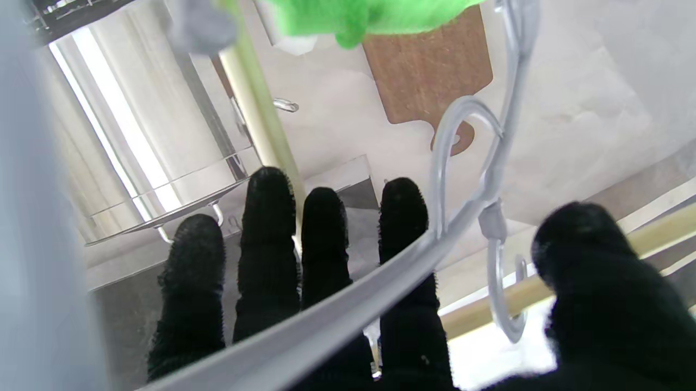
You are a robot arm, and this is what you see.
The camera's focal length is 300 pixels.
Range to the point at x=310, y=142 (mm)?
=> 376 mm
How much more distant than the hook at x=502, y=303 is the point at x=75, y=52 (mm)?
=> 187 mm
which of the point at x=554, y=92 and the point at x=107, y=95 does the camera see from farther away
=> The point at x=554, y=92
what's the real distance the point at x=100, y=168 to the hook at x=502, y=303
In mm, please.
=> 452 mm
How far is the point at x=577, y=187 from where the picture was taken (mm)?
=> 460 mm
distance from camera to the point at x=584, y=124 (mm)?
=> 434 mm
Guess how far the point at x=100, y=168 is from the lens. In mm, please.
=> 371 mm
